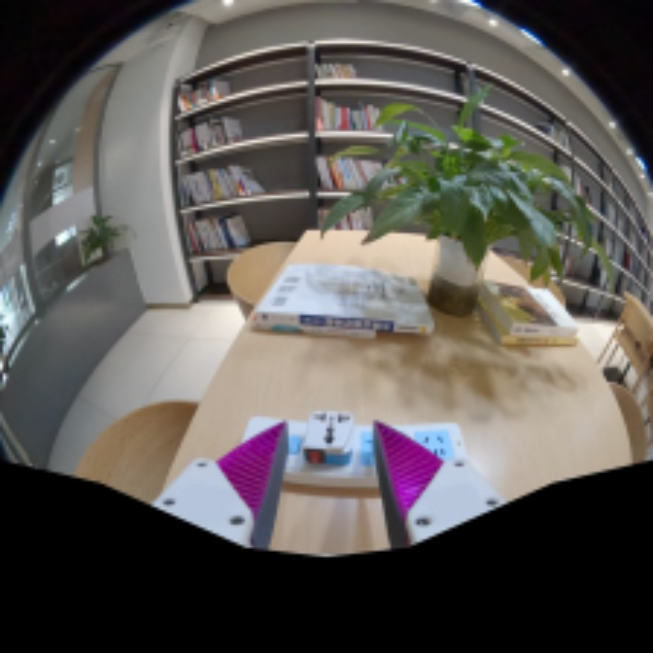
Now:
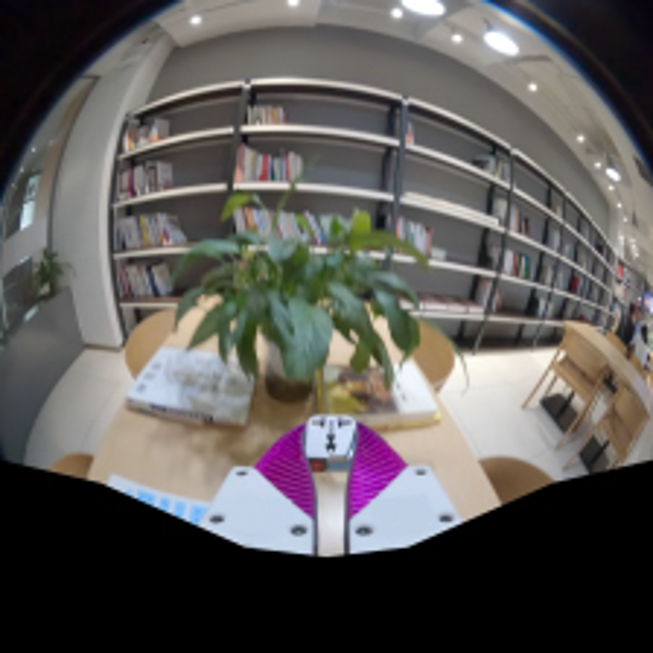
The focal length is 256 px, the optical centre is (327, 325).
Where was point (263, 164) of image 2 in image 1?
[342, 115]
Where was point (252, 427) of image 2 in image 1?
[435, 337]
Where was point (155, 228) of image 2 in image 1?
[229, 180]
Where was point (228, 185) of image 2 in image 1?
[310, 133]
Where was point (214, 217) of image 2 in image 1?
[292, 167]
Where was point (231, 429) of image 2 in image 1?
[414, 341]
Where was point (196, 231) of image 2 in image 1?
[273, 182]
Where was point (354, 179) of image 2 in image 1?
hidden
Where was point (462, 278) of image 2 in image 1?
hidden
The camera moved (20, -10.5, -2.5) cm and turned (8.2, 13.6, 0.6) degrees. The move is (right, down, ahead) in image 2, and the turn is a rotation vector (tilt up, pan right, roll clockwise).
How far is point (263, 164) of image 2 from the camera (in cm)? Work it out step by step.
Match in image 1: (342, 115)
Lens distortion: too large to triangulate
Estimated depth ~ 141.5 cm
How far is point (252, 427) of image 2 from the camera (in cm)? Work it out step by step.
Match in image 1: (435, 337)
Lens distortion: too large to triangulate
Estimated depth ~ 40.3 cm
